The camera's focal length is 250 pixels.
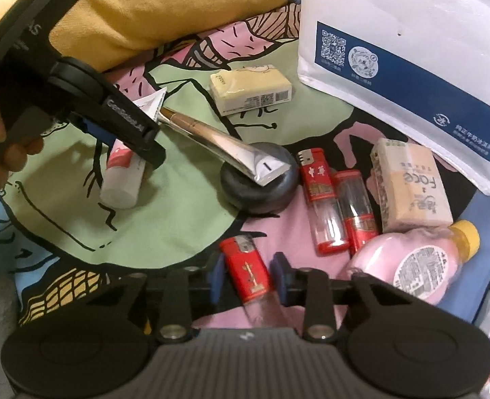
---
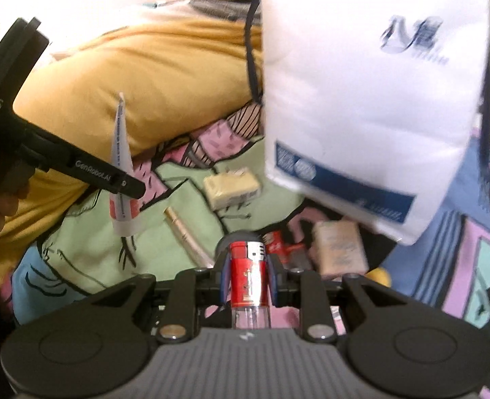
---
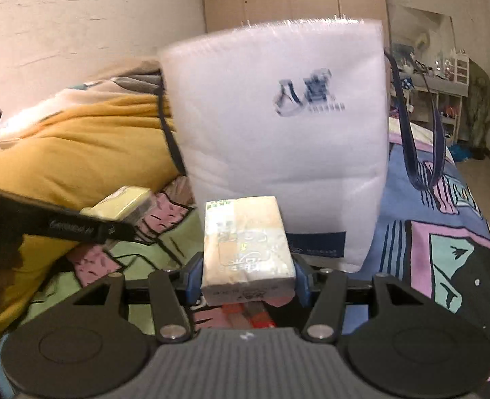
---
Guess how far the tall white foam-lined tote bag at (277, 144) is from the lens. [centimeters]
It's about 25.2 centimetres away.
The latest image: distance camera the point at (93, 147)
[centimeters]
About 42.9 centimetres from the camera.
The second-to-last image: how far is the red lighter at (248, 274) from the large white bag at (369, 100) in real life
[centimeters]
approx 19.0 centimetres
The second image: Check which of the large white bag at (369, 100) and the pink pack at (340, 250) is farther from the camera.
My answer is the pink pack.
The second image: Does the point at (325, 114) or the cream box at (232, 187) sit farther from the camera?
The cream box at (232, 187) is the farther one.
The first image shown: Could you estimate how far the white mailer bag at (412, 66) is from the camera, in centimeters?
It's roughly 14.1 centimetres from the lens.
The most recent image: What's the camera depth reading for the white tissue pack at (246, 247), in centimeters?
12.7 centimetres.
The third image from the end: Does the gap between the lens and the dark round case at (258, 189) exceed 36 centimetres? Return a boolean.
false
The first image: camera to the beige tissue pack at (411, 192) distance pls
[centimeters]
Somewhere near 14.9 centimetres.
